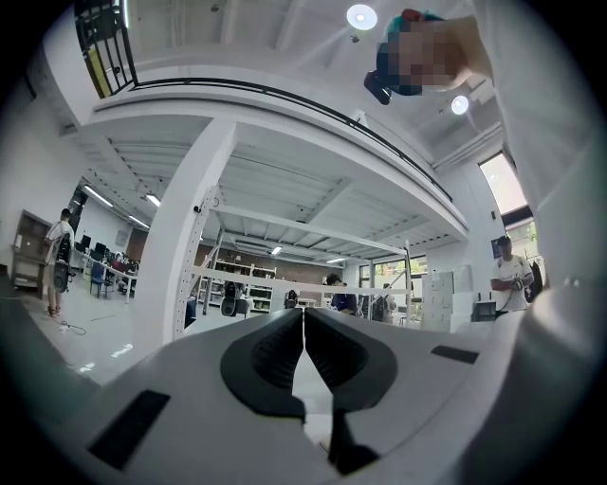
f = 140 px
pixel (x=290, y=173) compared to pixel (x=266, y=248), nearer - pixel (x=290, y=173)
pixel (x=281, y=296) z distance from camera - 19 feet
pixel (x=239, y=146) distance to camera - 5 feet
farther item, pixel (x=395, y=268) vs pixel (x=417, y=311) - pixel (x=395, y=268)
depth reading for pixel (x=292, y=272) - 18 feet
